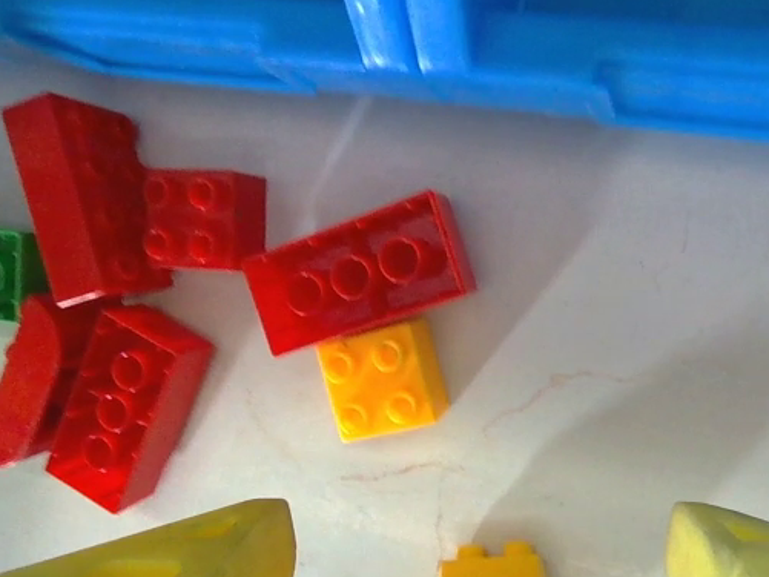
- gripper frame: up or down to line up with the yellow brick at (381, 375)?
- It's down.
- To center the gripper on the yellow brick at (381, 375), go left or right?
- Left for the yellow brick at (381, 375).
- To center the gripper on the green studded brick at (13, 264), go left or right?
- Left for the green studded brick at (13, 264).
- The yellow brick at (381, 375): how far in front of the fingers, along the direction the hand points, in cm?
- I'd say 8.4 cm.
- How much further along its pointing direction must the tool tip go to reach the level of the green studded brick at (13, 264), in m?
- That'd be 0.119 m.
